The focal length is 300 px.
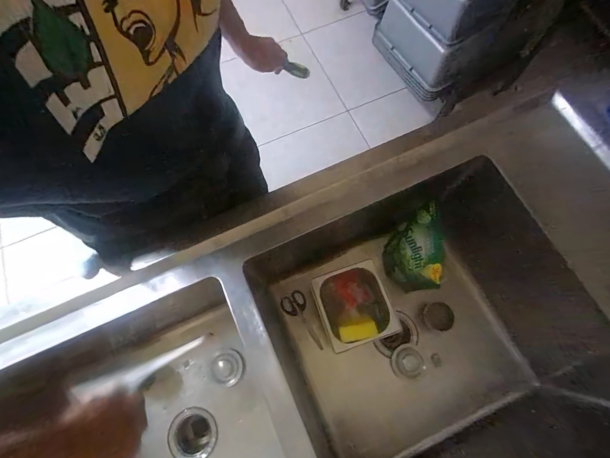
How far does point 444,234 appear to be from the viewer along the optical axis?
2.072 feet

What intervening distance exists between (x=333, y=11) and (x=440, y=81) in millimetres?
997

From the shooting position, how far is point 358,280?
0.752 meters

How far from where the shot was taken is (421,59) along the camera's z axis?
4.010 ft

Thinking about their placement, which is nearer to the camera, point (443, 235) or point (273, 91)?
point (443, 235)

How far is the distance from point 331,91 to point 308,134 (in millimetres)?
270

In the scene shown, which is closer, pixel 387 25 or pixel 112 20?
pixel 112 20

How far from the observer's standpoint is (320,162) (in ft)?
5.971

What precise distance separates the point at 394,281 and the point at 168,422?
70.5 cm

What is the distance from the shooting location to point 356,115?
1.665 meters

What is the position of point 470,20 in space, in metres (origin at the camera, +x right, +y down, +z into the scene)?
(0.544, -0.686, 0.993)

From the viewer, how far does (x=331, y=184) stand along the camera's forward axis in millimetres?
591

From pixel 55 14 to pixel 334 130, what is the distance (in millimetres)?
1713

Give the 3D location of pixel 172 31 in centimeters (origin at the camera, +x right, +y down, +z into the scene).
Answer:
(-8.9, -13.3, 20.3)

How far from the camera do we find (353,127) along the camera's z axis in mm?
1692

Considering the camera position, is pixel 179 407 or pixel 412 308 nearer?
pixel 412 308

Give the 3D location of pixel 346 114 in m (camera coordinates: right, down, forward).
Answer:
(0.234, -0.637, 1.681)

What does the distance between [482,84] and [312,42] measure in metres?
1.198

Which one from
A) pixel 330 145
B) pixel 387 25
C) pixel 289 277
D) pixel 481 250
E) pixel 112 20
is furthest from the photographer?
pixel 330 145

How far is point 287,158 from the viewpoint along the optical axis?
6.281ft

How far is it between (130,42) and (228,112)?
285 mm

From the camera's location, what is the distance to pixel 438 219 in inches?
25.21

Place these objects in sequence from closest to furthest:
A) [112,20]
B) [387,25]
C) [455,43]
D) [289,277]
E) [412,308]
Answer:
[112,20], [412,308], [289,277], [455,43], [387,25]
